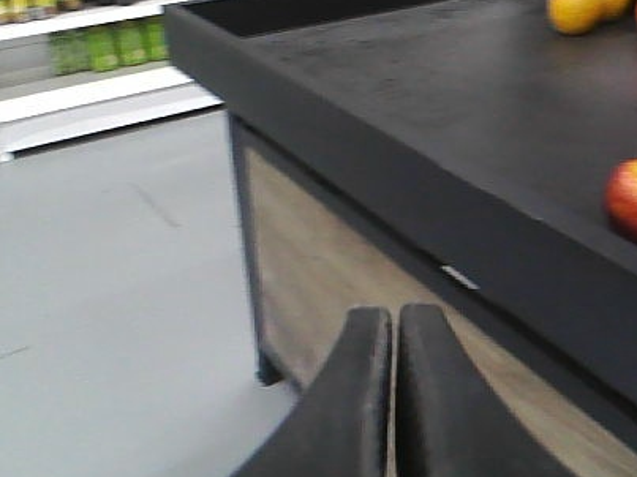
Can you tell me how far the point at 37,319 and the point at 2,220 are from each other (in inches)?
24.02

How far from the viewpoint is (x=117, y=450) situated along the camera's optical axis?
150.4 cm

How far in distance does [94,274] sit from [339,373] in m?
2.057

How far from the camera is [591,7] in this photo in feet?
3.861

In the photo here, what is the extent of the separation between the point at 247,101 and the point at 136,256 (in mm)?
1179

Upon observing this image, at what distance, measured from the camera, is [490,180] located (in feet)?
2.004

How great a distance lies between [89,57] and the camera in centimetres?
306.3

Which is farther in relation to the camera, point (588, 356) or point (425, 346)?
point (588, 356)

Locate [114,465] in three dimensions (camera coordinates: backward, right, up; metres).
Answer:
(-1.473, -0.356, -0.397)

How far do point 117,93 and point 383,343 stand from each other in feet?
9.643

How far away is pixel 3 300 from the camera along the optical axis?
2.009m

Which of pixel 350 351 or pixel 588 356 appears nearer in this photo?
pixel 350 351

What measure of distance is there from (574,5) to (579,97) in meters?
0.292

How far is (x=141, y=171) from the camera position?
2.629m

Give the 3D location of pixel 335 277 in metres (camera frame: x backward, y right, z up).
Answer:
(-1.115, 0.024, -0.055)

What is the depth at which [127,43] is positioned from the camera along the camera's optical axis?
3073mm

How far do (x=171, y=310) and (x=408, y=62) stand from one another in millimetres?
983

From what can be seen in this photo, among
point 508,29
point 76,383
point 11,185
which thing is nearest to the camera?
point 508,29

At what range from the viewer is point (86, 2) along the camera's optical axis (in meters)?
2.943

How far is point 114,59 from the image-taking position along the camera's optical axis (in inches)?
121.21

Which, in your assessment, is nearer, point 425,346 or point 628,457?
point 425,346

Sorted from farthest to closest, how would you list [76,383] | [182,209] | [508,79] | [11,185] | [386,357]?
[11,185] > [182,209] > [76,383] > [508,79] > [386,357]

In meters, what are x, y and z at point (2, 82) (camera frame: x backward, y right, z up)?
(-3.081, -1.199, 0.599)
